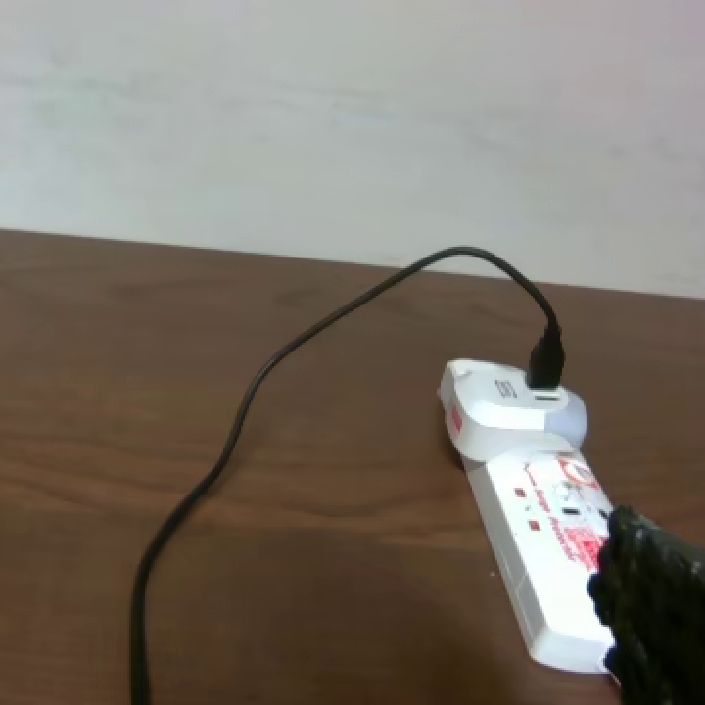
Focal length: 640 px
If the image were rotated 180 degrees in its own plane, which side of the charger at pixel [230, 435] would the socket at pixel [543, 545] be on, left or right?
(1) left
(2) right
1

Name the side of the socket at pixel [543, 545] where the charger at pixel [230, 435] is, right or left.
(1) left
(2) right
1

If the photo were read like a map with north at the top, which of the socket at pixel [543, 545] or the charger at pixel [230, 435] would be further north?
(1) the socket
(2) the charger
2

